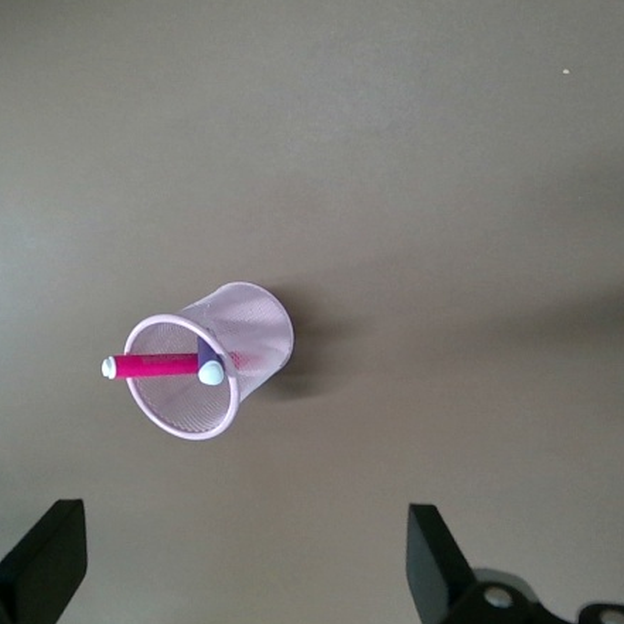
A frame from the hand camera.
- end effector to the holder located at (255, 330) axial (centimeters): 23
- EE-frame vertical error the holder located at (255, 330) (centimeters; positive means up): 2
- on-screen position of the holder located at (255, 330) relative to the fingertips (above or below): above
